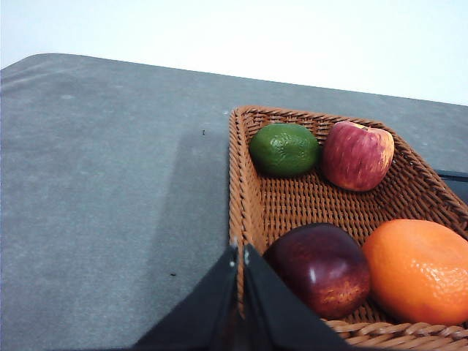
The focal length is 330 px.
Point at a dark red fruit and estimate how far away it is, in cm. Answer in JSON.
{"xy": [322, 267], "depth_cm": 19.4}
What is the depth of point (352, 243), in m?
0.216
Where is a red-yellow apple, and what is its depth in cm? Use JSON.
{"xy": [357, 155], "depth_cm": 33.1}
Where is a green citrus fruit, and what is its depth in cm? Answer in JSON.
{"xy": [284, 150], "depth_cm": 34.3}
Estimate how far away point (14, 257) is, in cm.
24.8
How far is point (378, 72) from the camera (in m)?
0.723
